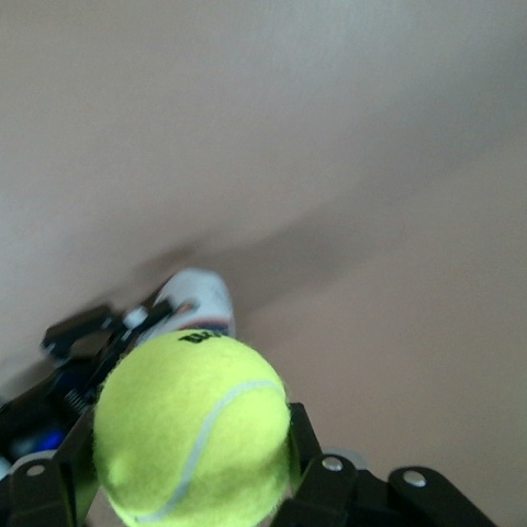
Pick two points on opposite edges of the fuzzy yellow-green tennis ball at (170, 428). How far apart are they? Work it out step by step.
True span: about 6.2 cm
Endpoints: (93, 428), (289, 428)
Apparent span = 289 - 93 = 196 px
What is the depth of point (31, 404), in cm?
32.1
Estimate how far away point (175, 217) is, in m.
0.43
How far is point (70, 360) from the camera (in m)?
0.35
